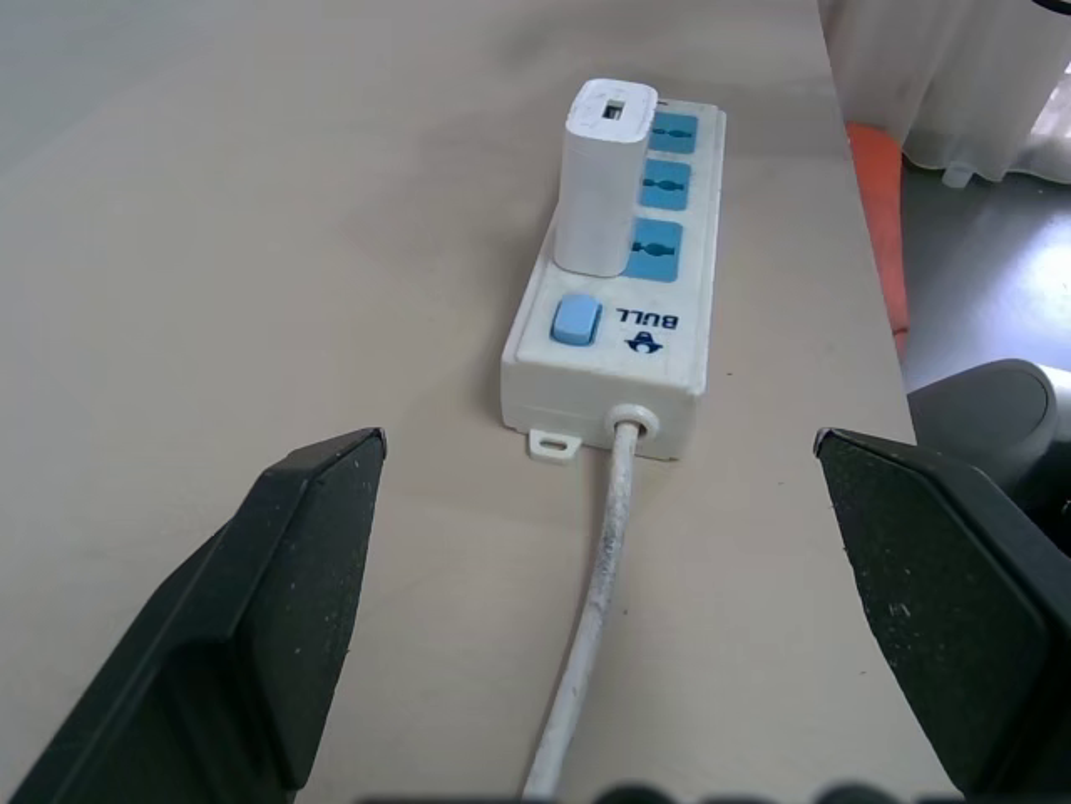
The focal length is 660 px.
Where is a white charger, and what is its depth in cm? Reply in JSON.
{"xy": [603, 176], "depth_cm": 17.8}
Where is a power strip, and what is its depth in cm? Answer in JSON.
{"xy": [635, 319], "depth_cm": 19.5}
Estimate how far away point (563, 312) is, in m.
0.190
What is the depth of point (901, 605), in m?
0.080
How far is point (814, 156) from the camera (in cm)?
32.3
